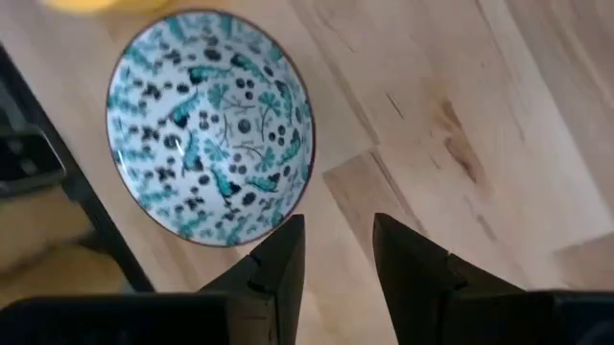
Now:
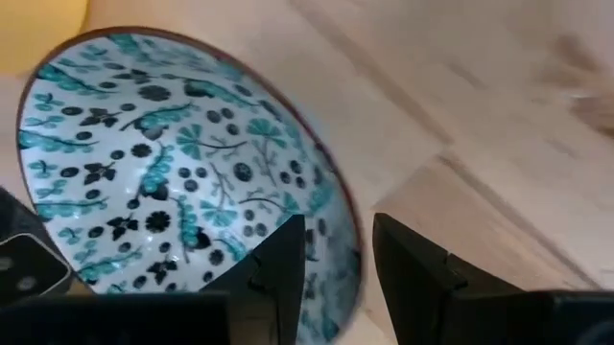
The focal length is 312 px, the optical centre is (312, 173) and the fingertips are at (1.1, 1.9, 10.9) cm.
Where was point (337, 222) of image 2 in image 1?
[298, 171]
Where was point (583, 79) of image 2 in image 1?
[452, 127]
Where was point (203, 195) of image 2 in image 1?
[210, 134]
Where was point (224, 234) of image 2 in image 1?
[214, 166]
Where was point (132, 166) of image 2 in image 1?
[173, 97]
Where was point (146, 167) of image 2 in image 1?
[180, 101]
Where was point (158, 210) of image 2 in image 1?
[176, 134]
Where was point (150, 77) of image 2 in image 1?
[217, 44]
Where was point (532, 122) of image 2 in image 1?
[425, 145]
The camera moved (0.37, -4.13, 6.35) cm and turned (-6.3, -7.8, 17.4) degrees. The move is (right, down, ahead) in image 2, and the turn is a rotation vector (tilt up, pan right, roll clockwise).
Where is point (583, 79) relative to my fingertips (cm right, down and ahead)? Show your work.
In image 1: (452, 127)
Lens distortion: small
With the camera's turn undone = (452, 127) rotated by (6.3, 7.8, -17.4) degrees = (483, 36)
Disparity in x = 483 - 583 = -100 px
Pixels from centre = 483 - 312 = 171 px
Depth = (focal length * move right - pixels from centre * move ahead) / disparity = (312 * 0.37 - 171 * 6.35) / (-100) = (115.44 - 1085.85) / (-100) = -970.41 / (-100) = 9.7 cm
Right of the camera = (x - centre x) * depth / focal length = (583 - 312) * 9.7 / 312 = 8.4 cm
Down from the camera = (y - centre y) * depth / focal length = (79 - 173) * 9.7 / 312 = -2.9 cm
From the fingertips = (right, down, depth) - fingertips = (8.4, -2.9, 9.7) - (1.1, 1.9, 10.9) = (7.3, -4.8, -1.2) cm
Is that point where the fingertips would close? no
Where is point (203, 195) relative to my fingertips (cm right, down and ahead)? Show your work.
In image 1: (210, 134)
Lens distortion: small
With the camera's turn undone = (210, 134) rotated by (6.3, 7.8, -17.4) degrees = (242, 127)
Disparity in y = 127 - 195 = -68 px
Pixels from centre = 127 - 173 = -46 px
Depth = (focal length * move down - pixels from centre * move ahead) / disparity = (312 * (-4.13) - (-46) * 6.35) / (-68) = (-1288.56 - (-292.1)) / (-68) = -996.46 / (-68) = 14.7 cm
Right of the camera = (x - centre x) * depth / focal length = (203 - 312) * 14.7 / 312 = -5.1 cm
Down from the camera = (y - centre y) * depth / focal length = (195 - 173) * 14.7 / 312 = 1.0 cm
From the fingertips = (right, down, depth) - fingertips = (-5.1, 1.0, 14.7) - (1.1, 1.9, 10.9) = (-6.2, -0.9, 3.8) cm
Is that point where the fingertips would close? no
